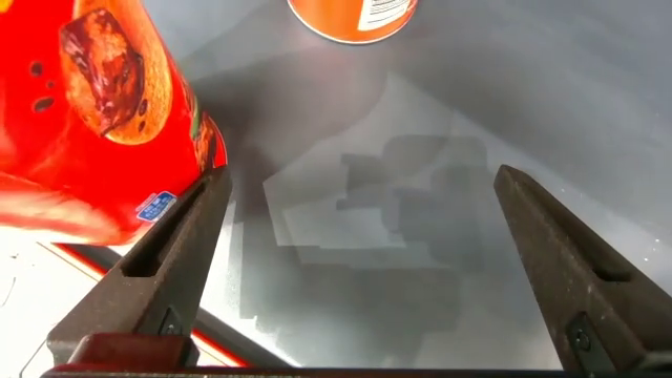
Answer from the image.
Straight-line distance, point (446,24) to point (575,183)? Use cm. Return JSON.
=> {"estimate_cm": 10.4}
How far into the scene is point (446,24), counting from the camera? Use cm. Return JSON.
=> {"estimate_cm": 18.3}
Distance of point (480,62) from the lens? Use cm. Return JSON.
=> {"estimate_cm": 18.0}
